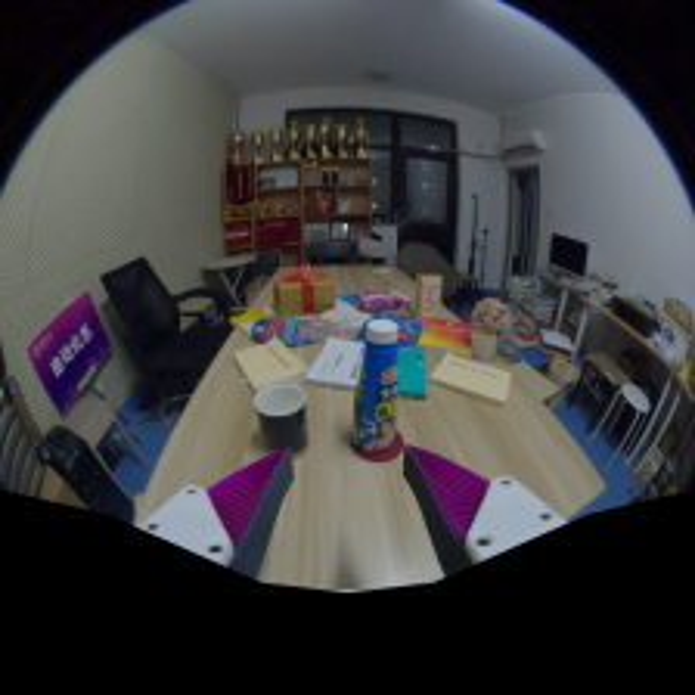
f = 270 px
check: width of the bottle at (380, 386) < 2 centimetres? no
Which is at a greater distance from the camera, the monitor at (569, 265) or the bottle at (380, 386)? the monitor
Looking at this photo, what's the depth of the wooden table at (336, 513)? 32.1 centimetres
